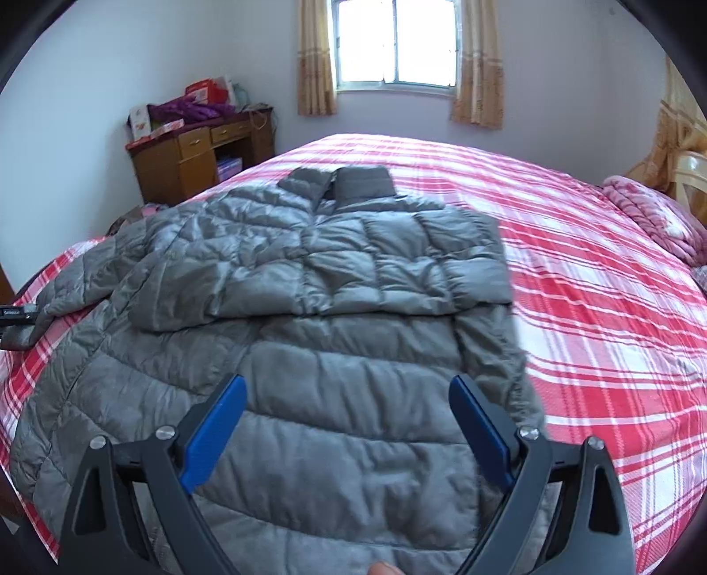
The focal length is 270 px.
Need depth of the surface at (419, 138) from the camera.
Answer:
approximately 180.0 centimeters
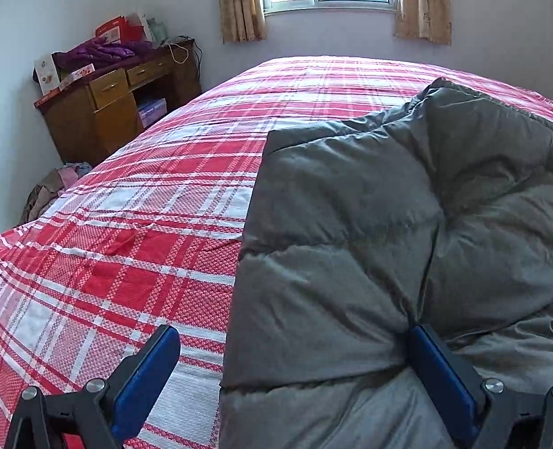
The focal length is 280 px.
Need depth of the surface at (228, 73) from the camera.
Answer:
approximately 194.9 centimeters
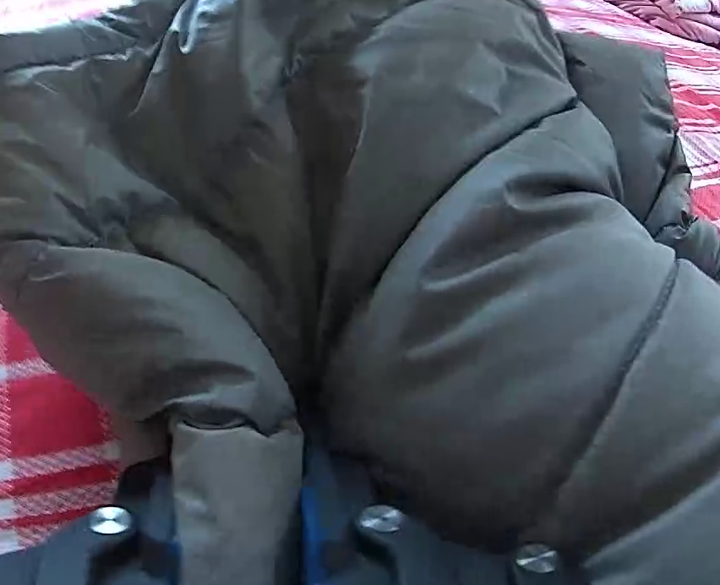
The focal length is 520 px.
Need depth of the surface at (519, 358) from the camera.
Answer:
approximately 9.9 centimeters
